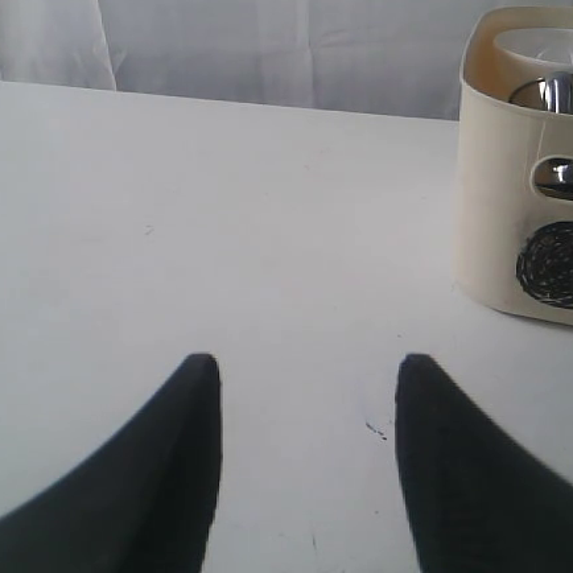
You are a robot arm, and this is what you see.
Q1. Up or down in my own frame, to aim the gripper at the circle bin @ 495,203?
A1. Down

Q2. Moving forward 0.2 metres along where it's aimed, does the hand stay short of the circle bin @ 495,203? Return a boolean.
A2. True

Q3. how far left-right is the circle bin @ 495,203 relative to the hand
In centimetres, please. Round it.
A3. Right: 13 centimetres

